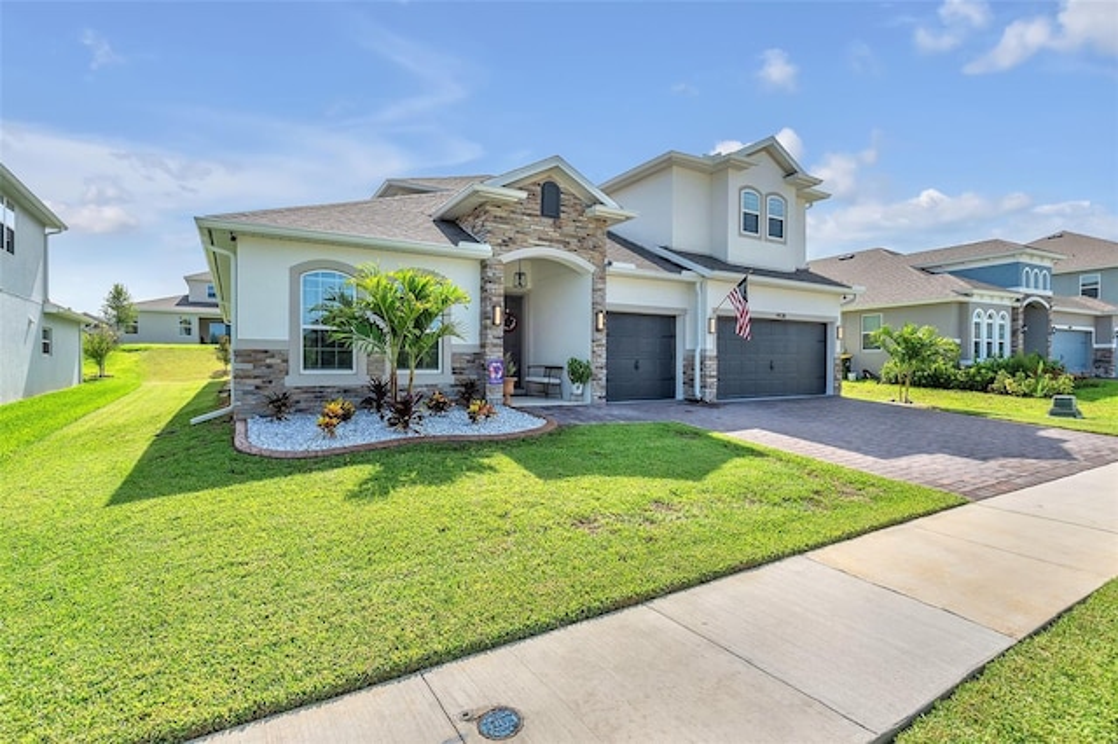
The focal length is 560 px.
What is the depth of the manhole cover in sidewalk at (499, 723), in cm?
276.0
